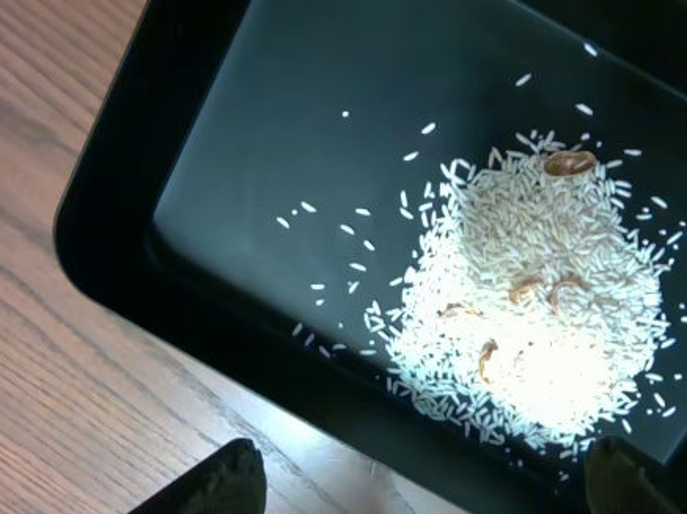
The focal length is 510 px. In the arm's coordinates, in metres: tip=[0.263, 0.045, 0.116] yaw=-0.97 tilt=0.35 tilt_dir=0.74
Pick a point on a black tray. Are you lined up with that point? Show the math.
Black tray: pixel (191, 261)
Where the gripper would land: (432, 331)
Error right in the picture ≈ -0.106 m
Error up in the picture ≈ 0.027 m
Picture right, in the arm's axes = (cos(yaw), sin(yaw)) = (cos(-0.97), sin(-0.97)) = (0.565, -0.825)
Picture up, in the arm's axes = (-sin(yaw), cos(yaw)) = (0.825, 0.565)
Move = error right × picture right + error up × picture up = -0.106 × (0.565, -0.825) + 0.027 × (0.825, 0.565) = (-0.038, 0.103) m
Target = tip + move = (0.263, 0.045) + (-0.038, 0.103) = (0.225, 0.148) m
Length of the move = √((-0.038)² + 0.103²) = 0.110 m
Lined up (within 0.02 m)? 0.110 ≥ 0.02, so no
